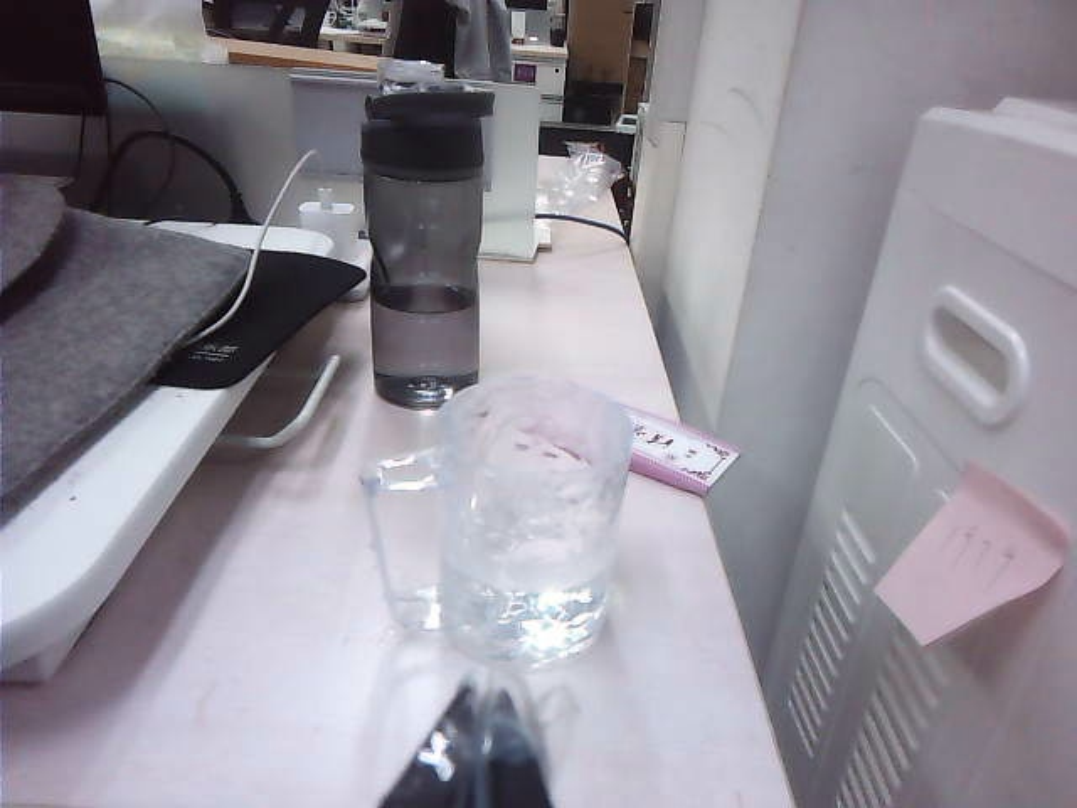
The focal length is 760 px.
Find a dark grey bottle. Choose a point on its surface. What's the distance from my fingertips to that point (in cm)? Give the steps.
Where the fingertips would meet: pixel (478, 712), depth ≈ 9.5 cm
Dark grey bottle: pixel (426, 253), depth ≈ 45.6 cm
Forward = object depth - fingertip depth = 45.6 - 9.5 = 36.1 cm
Right of the fingertips ≈ -6.6 cm
Down from the fingertips ≈ -12.9 cm
Total distance = √(forward² + right² + down²) = √(36.1² + (-6.6)² + (-12.9)²) = 38.9 cm
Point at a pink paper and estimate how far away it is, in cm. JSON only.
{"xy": [973, 556], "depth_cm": 32.0}
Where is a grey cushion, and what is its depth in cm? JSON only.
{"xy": [95, 318], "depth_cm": 40.5}
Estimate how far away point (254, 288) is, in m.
0.490
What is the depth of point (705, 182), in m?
0.625
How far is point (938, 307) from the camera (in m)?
0.376
